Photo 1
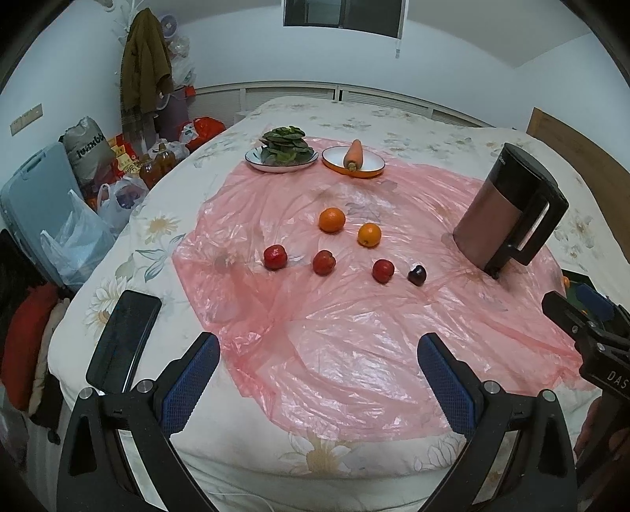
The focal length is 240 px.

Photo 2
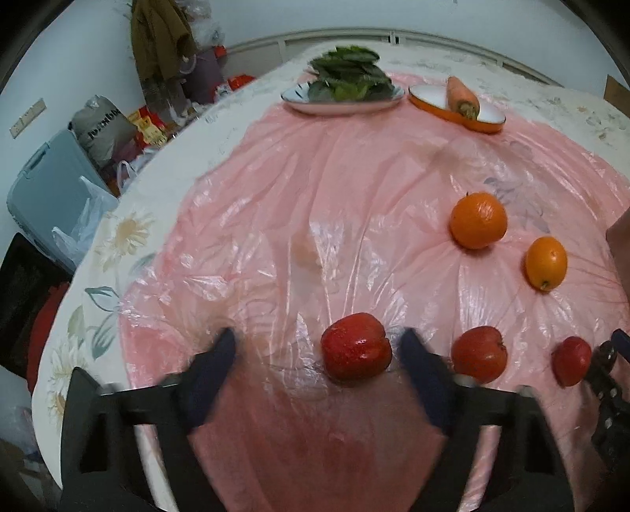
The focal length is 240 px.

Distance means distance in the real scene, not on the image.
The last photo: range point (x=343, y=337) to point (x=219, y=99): 1.836 m.
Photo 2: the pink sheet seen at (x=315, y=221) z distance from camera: 0.165 m.
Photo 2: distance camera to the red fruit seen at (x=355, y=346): 0.102 m.
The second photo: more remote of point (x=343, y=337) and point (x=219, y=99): Point (x=219, y=99).
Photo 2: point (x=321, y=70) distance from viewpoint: 0.270 m.
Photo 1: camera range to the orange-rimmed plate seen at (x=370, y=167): 0.594 m.
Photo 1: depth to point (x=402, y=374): 0.240 m.
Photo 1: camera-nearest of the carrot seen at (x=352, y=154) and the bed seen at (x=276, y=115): The carrot.
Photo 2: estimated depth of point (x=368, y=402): 0.105 m.
